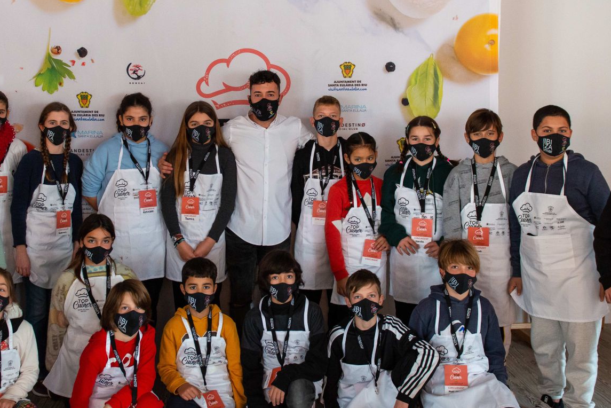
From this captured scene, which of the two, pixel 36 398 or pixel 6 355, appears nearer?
pixel 6 355

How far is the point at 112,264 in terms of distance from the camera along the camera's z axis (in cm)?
325

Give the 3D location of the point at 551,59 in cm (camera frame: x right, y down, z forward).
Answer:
(174, -102, 463)

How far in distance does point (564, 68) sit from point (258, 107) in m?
2.39

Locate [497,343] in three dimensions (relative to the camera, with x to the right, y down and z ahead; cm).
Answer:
(89, 65, 301)

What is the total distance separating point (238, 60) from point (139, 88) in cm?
62

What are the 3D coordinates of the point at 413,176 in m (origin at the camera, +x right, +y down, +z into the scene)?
(0.56, -0.14, 3.42)

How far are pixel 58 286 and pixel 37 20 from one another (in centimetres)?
169

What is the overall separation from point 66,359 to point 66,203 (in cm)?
88

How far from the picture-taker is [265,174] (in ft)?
11.9

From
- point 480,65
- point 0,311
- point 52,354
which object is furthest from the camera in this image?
point 480,65

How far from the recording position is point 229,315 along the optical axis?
3.99 m

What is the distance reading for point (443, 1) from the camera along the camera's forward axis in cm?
401

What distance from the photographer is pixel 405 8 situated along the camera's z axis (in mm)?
4006

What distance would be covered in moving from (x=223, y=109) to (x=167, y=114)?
34cm

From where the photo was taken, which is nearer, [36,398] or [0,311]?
[0,311]

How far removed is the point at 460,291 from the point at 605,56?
105 inches

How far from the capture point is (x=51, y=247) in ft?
11.7

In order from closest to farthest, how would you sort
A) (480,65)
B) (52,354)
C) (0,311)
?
(0,311) → (52,354) → (480,65)

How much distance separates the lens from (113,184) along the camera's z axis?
3.60m

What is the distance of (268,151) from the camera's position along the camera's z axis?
143 inches

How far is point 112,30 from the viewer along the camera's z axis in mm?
3959

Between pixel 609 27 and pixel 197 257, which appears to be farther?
pixel 609 27
